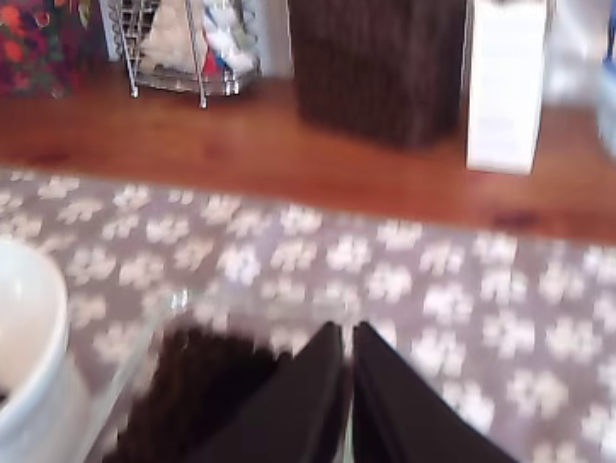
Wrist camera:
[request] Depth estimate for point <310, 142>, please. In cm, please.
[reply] 69.1 cm.
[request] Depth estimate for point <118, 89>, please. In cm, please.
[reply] 81.0 cm.
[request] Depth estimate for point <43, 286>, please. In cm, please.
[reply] 39.6 cm.
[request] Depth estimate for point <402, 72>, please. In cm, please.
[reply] 62.3 cm.
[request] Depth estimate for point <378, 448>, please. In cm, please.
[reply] 10.3 cm.
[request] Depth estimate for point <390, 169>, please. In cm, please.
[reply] 64.3 cm.
